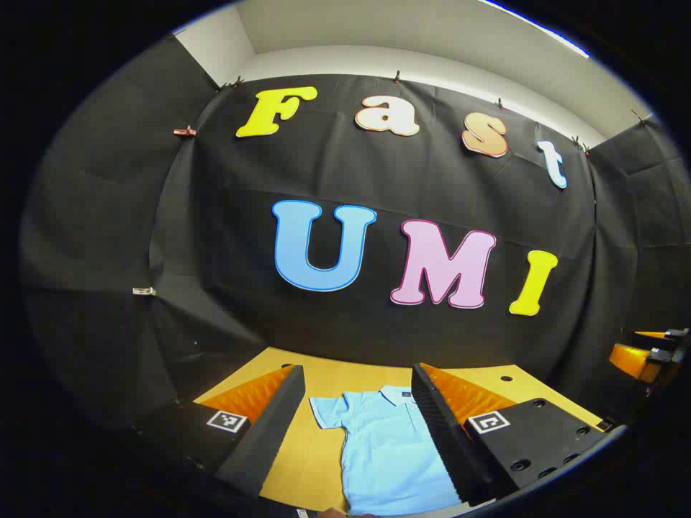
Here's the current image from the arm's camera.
**Question:** What's the camera depth reading for the wooden table near column 325, row 381?
**Answer:** 26.7 inches

**Question:** The point at column 505, row 239 — depth?
**Answer:** 27.6 inches

**Question:** What distance is the point at column 352, row 328 from the camera at?
**Answer:** 30.9 inches

